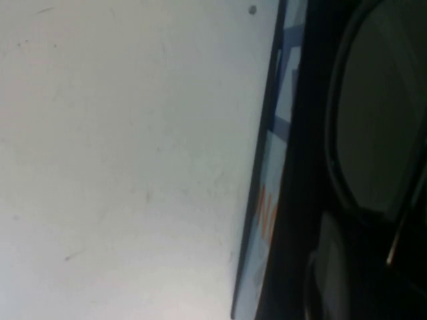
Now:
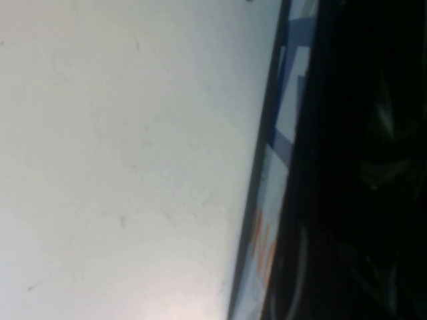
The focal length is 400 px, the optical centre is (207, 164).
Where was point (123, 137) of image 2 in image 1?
[149, 126]
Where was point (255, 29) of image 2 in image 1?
[257, 36]
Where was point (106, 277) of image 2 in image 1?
[133, 247]
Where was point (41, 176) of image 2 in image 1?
[81, 159]
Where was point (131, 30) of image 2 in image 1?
[157, 38]
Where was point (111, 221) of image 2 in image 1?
[137, 198]
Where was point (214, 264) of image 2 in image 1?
[224, 235]
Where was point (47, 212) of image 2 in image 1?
[84, 190]
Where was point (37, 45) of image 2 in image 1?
[81, 50]
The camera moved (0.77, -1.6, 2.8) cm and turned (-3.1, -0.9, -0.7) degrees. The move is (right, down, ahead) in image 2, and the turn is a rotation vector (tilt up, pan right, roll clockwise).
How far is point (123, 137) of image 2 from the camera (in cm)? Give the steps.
Match in image 1: (149, 126)
Lens distortion: small
Corrected for the turn = (149, 126) rotated by (3.1, 0.9, 0.7) degrees = (156, 103)
Disparity in y = 103 - 137 = -34 px
Pixels from centre = 103 - 164 = -61 px
Depth = (focal length * move down - pixels from centre * move ahead) / disparity = (400 * (-1.6) - (-61) * 2.8) / (-34) = (-640 - (-170.8)) / (-34) = -469.2 / (-34) = 13.8 cm
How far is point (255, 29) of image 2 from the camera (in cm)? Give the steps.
Match in image 1: (257, 36)
Lens distortion: small
Corrected for the turn = (257, 36) rotated by (3.1, 0.9, 0.7) degrees = (266, 12)
Disparity in y = 12 - 29 = -17 px
Pixels from centre = 12 - 164 = -152 px
Depth = (focal length * move down - pixels from centre * move ahead) / disparity = (400 * (-1.6) - (-152) * 2.8) / (-17) = (-640 - (-425.6)) / (-17) = -214.4 / (-17) = 12.6 cm
